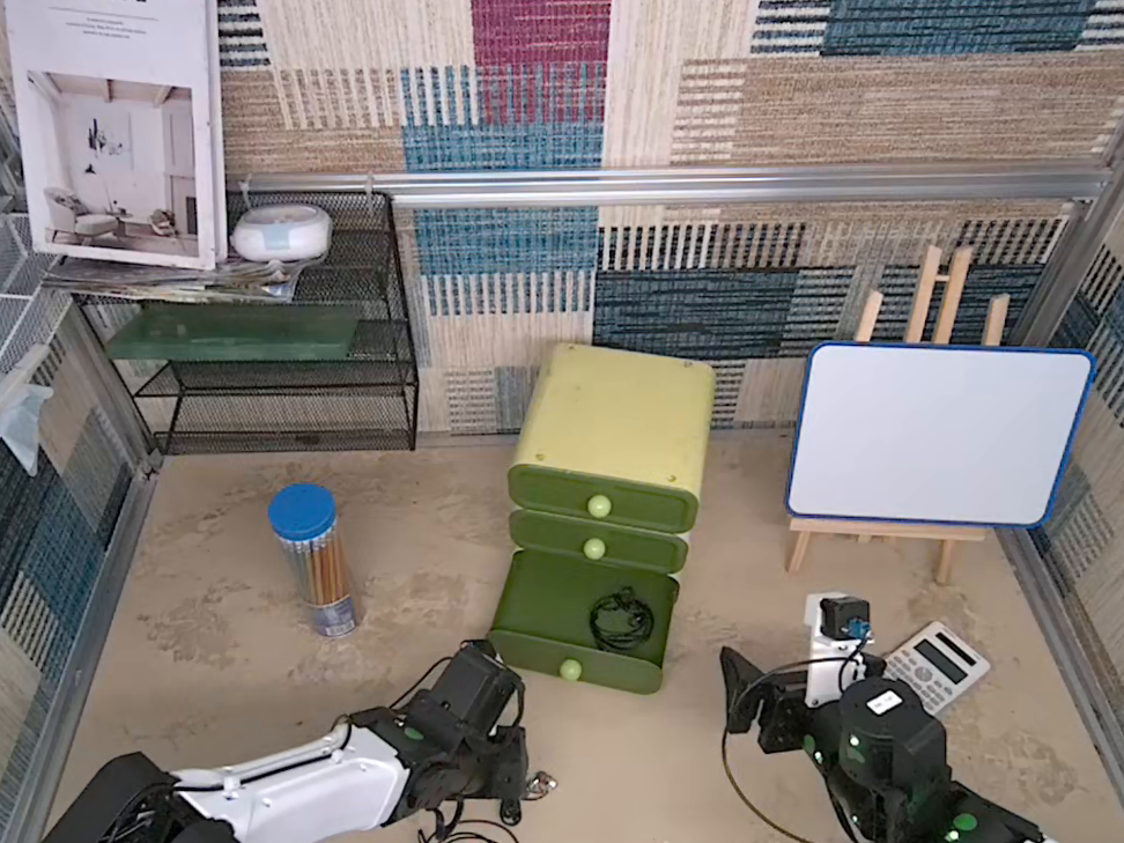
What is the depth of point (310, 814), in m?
0.546
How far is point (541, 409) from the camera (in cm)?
95.8
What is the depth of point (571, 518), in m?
0.927
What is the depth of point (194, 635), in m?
1.043
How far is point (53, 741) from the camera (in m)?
1.014
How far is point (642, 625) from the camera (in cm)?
102.2
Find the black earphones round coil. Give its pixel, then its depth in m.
(619, 619), 1.033 m
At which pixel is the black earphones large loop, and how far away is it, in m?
(596, 611), 1.035 m
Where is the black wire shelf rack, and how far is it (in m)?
(328, 367), 1.168 m
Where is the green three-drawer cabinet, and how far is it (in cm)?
(605, 477), 88.8 cm
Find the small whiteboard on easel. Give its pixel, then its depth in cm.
(895, 440), 99.6 cm
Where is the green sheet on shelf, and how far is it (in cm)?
(147, 335), 102.2 cm
